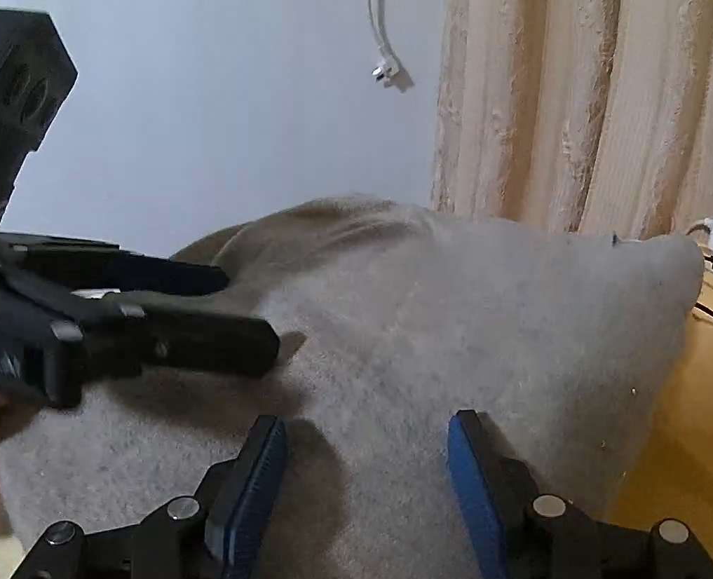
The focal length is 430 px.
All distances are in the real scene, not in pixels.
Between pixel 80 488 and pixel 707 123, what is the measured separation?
608 mm

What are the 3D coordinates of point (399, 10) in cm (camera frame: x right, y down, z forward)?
(7.9, -54.5, 71.4)

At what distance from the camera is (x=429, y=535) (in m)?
0.093

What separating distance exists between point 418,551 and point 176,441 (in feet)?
0.256

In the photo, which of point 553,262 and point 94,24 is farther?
point 94,24

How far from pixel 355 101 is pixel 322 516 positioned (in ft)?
2.730

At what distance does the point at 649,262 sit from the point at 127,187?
3.114ft

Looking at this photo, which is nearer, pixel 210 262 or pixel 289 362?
pixel 289 362

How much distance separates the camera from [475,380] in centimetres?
13.1

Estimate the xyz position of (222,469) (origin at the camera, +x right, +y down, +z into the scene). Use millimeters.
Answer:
(-31, 41, 90)

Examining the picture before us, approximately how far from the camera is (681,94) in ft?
1.102

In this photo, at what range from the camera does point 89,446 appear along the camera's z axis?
11.6 cm

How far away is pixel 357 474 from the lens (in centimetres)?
10.9

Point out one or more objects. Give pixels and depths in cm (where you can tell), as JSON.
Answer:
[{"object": "sweater", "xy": [465, 354], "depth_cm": 14.1}, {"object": "white cable", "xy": [381, 31]}]

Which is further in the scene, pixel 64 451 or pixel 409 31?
pixel 409 31

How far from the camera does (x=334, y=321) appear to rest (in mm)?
161

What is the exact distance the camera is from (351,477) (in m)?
0.108

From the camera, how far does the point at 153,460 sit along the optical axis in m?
0.113
